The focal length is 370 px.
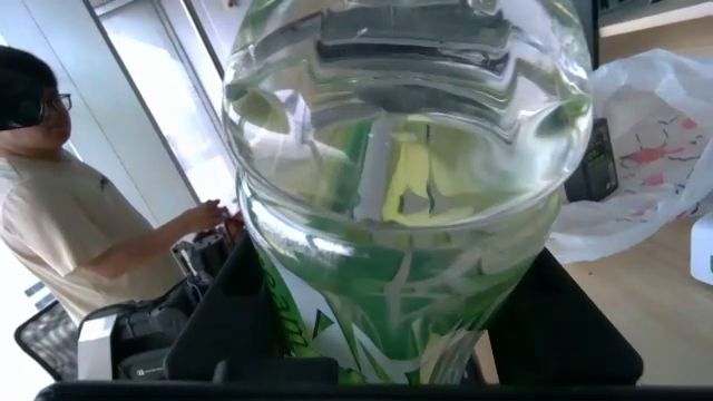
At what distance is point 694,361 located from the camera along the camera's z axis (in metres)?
0.251

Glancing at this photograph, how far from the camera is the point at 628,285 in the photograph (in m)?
0.332

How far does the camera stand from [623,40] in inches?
28.27

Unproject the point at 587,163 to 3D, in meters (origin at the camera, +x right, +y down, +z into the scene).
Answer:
(0.301, -0.047, 0.472)

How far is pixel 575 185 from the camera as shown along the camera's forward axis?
49.3 cm

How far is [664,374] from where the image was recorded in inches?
9.89

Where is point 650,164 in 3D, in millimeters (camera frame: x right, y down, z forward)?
(403, -48, 496)

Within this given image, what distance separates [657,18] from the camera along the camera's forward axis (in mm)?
562

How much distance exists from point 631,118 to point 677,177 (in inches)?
4.26

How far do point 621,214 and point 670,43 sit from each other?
50.1 cm

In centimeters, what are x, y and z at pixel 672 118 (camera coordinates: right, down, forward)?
(42.4, -10.9, 48.7)

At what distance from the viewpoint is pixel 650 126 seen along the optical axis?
51.1 cm

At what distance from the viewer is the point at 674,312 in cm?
29.0

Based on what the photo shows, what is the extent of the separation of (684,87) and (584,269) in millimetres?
273

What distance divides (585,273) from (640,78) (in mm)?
279

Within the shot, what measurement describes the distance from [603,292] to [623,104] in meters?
0.293

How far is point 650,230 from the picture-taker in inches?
13.29
